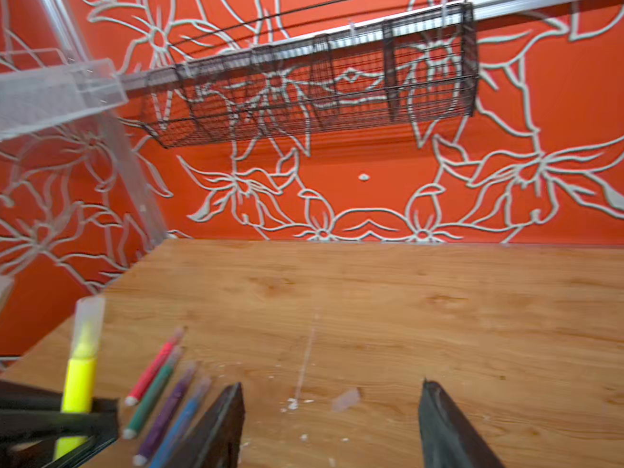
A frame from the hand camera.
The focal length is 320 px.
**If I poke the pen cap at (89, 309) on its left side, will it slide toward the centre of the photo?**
Yes

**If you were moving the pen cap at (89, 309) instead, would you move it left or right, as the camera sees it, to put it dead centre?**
Right

